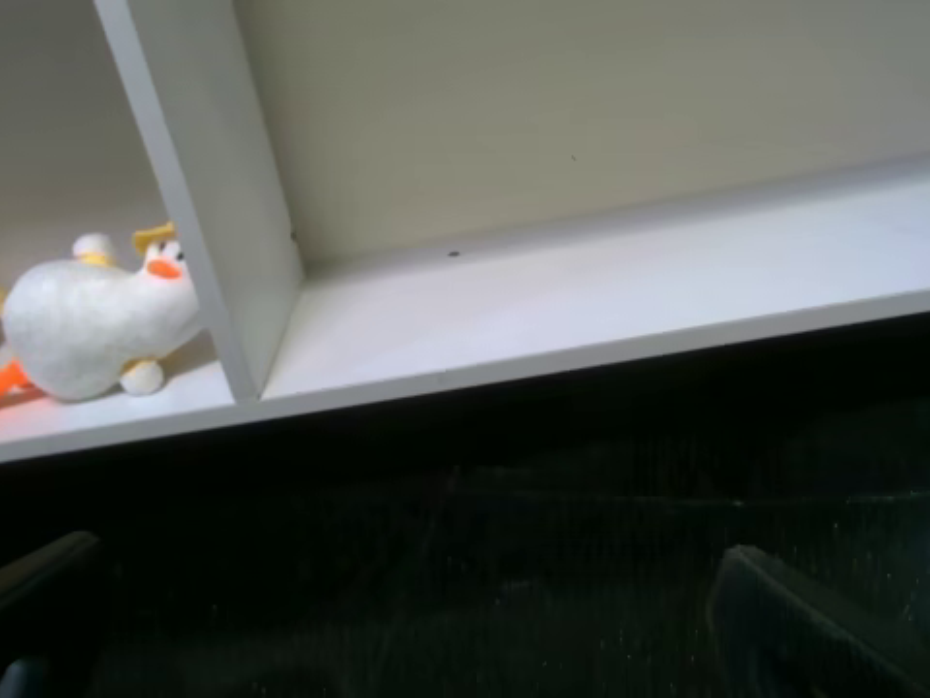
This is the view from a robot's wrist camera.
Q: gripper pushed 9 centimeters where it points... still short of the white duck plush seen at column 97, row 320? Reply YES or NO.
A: YES
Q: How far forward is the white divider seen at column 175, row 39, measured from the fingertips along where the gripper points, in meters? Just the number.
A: 0.241
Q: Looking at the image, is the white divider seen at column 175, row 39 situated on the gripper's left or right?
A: left
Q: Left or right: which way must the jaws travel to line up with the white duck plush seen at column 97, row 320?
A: left
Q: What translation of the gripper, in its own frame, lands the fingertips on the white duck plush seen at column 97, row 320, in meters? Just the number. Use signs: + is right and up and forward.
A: (-0.163, -0.062, 0.213)
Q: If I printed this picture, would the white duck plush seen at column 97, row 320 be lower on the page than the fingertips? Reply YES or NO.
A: NO
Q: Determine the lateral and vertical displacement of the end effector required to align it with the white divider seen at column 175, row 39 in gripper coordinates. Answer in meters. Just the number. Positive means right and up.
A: (-0.110, 0.064)
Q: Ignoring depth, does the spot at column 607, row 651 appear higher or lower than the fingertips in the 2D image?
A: lower
